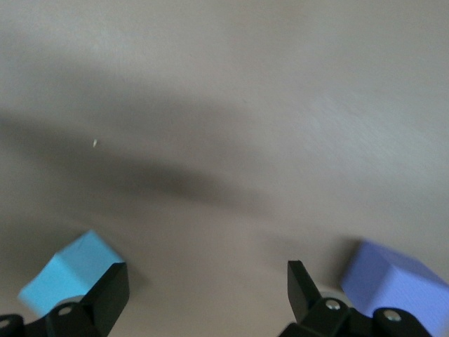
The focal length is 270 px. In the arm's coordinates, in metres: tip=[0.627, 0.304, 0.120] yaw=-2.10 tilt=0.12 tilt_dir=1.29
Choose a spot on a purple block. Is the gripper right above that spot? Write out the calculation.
Purple block: pixel (393, 281)
Going straight down, the gripper lands at: (228, 209)
Offset right in the image ≈ 0.143 m
Offset up in the image ≈ -0.045 m
Image right, in the arm's axes = (cos(yaw), sin(yaw)) = (cos(-2.10), sin(-2.10)) = (-0.505, -0.863)
Image up, in the arm's axes = (-sin(yaw), cos(yaw)) = (0.863, -0.505)
Move = offset right · image right + offset up · image up = 0.143 · (-0.505, -0.863) + (-0.045) · (0.863, -0.505) = (-0.111, -0.101) m
Goal = tip + move = (0.627, 0.304) + (-0.111, -0.101) = (0.516, 0.203) m
Distance to move = √((-0.111)² + (-0.101)²) = 0.150 m
Lined up (within 0.02 m)? 0.150 ≥ 0.02, so no
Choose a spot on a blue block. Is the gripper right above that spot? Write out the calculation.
Blue block: pixel (71, 274)
Going straight down, the gripper lands at: (228, 209)
Offset right in the image ≈ -0.139 m
Offset up in the image ≈ -0.048 m
Image right, in the arm's axes = (cos(yaw), sin(yaw)) = (cos(-2.10), sin(-2.10)) = (-0.505, -0.863)
Image up, in the arm's axes = (-sin(yaw), cos(yaw)) = (0.863, -0.505)
Move = offset right · image right + offset up · image up = -0.139 · (-0.505, -0.863) + (-0.048) · (0.863, -0.505) = (0.029, 0.144) m
Goal = tip + move = (0.627, 0.304) + (0.029, 0.144) = (0.656, 0.448) m
Distance to move = √(0.029² + 0.144²) = 0.147 m
Lined up (within 0.02 m)? 0.147 ≥ 0.02, so no
